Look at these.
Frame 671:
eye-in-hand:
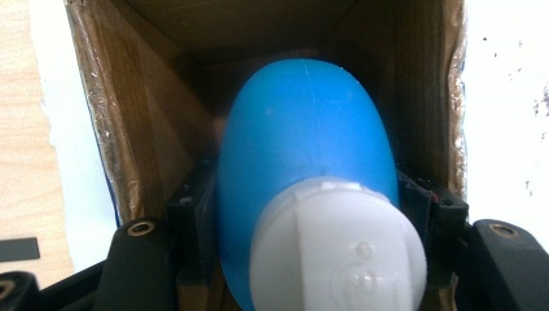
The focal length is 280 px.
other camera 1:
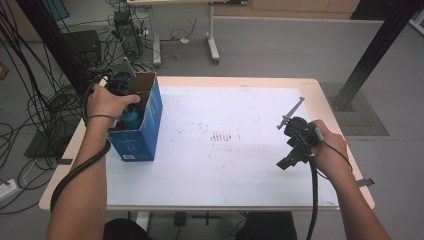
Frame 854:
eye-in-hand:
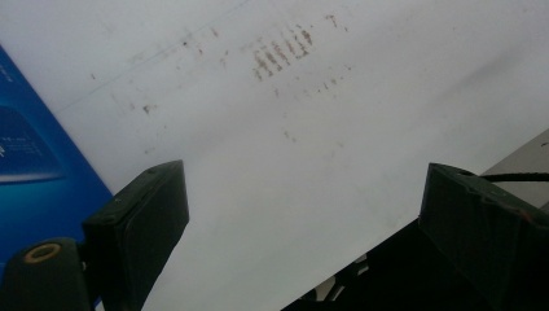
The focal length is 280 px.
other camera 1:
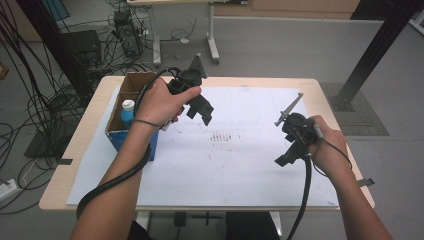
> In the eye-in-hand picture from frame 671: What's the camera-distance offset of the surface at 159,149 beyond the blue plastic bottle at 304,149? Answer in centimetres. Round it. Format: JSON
{"result_cm": 2}
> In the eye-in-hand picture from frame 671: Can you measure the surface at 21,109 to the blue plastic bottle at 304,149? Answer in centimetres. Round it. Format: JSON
{"result_cm": 29}
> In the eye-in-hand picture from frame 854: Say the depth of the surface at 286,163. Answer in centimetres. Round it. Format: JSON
{"result_cm": 30}
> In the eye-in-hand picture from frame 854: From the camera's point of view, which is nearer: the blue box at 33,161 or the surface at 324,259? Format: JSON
{"result": "blue box at 33,161"}
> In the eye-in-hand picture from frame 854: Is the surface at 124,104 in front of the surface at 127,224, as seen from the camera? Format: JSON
{"result": false}
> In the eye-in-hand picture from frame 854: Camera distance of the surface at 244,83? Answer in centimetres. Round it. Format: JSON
{"result_cm": 29}
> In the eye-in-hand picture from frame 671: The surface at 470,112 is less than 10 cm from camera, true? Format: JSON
{"result": false}
